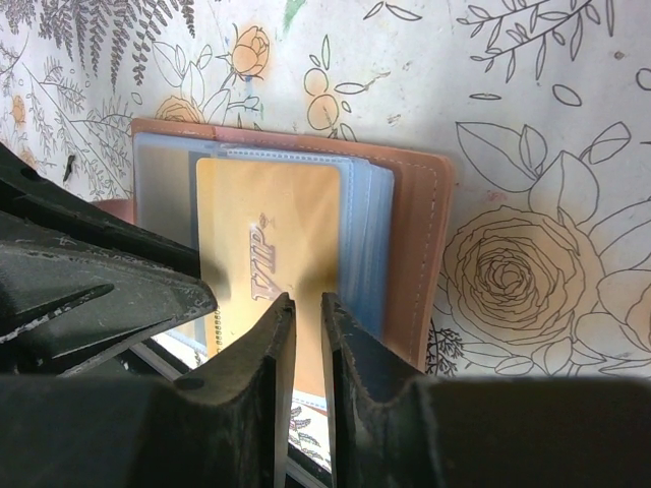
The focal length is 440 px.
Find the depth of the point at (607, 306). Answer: 109 mm
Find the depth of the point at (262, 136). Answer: 162 mm
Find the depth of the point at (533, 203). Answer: 114 mm
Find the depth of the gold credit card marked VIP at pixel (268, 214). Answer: 151 mm
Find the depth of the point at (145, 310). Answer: 153 mm
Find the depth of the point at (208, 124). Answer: 179 mm
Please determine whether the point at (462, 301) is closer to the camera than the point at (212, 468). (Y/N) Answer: N
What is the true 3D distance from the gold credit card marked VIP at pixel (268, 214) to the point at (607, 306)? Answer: 102 mm
